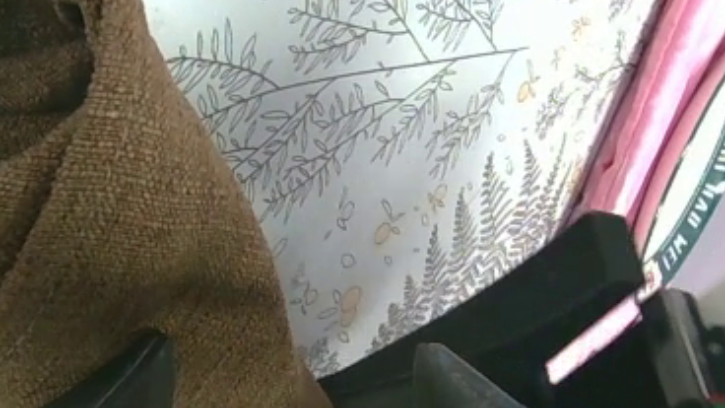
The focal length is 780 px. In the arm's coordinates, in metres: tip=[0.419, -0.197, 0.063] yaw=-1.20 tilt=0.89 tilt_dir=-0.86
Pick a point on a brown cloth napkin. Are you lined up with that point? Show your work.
Brown cloth napkin: at (2, 162)
Going straight down, the gripper lands at: (248, 333)
Gap right in the picture ≈ -0.037 m
Gap up in the picture ≈ 0.049 m
Picture right, in the arm's axes = (cos(yaw), sin(yaw)) = (cos(-1.20), sin(-1.20)) = (0.362, -0.932)
Picture up, in the arm's axes = (-sin(yaw), cos(yaw)) = (0.932, 0.362)
Move = gap right × picture right + gap up × picture up = -0.037 × (0.362, -0.932) + 0.049 × (0.932, 0.362) = (0.032, 0.052) m
New position = tip + move = (0.419, -0.197) + (0.032, 0.052) = (0.451, -0.145) m
Distance to move = √(0.032² + 0.052²) = 0.061 m
Lined up (within 0.02 m)? 0.061 ≥ 0.02, so no
